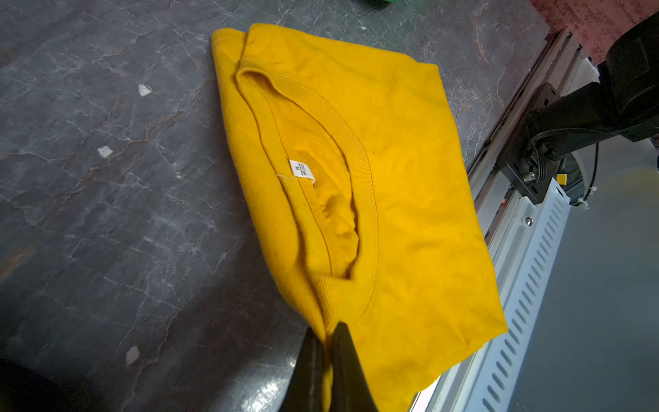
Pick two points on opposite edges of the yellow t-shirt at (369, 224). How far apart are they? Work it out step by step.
Real size ~ 28.4 cm
Edge pixels: (310, 35), (420, 389)
Size in pixels = sqrt((420 - 310)**2 + (389 - 35)**2) = 371 px
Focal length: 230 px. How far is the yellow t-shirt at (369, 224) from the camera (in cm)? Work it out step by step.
Depth = focal length * real size / size in pixels = 230 * 28.4 / 371 = 17.6 cm
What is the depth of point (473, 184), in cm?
25.8
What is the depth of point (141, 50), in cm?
16.9
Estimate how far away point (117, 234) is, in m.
0.14
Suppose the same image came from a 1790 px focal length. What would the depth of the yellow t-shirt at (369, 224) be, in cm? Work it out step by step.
Depth = focal length * real size / size in pixels = 1790 * 28.4 / 371 = 137.0 cm
